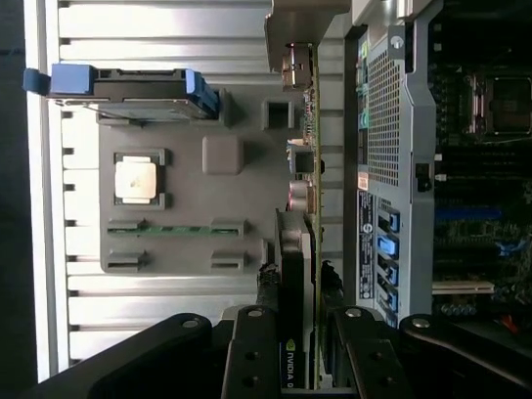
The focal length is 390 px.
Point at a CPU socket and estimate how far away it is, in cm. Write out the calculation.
Location: (508, 105)
Edge pixels: (509, 71), (510, 137)
Span in pixels = sqrt((510 - 509)^2 + (137 - 71)^2) = 66 px
Physical span: about 7.1 cm
Distance from the camera = focal length * physical span / span in pixels = 390 * 7.1 / 66 = 42.0 cm
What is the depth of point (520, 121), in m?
0.413
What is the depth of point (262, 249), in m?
0.411
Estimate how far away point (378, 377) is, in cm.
7.6
